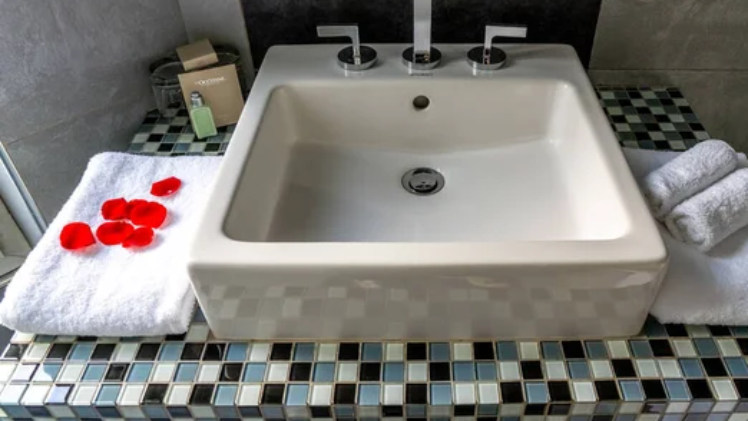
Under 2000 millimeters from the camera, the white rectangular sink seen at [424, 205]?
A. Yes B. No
A. Yes

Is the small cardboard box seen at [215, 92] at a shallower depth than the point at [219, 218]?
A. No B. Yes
A. No

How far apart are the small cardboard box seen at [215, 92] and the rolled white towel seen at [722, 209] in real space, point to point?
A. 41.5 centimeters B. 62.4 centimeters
B. 62.4 centimeters

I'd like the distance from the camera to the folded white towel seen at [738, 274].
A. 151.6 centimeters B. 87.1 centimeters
B. 87.1 centimeters

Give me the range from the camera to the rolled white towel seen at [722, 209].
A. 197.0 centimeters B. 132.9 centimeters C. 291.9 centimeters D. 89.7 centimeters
D. 89.7 centimeters

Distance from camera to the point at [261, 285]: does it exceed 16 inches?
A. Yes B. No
A. Yes

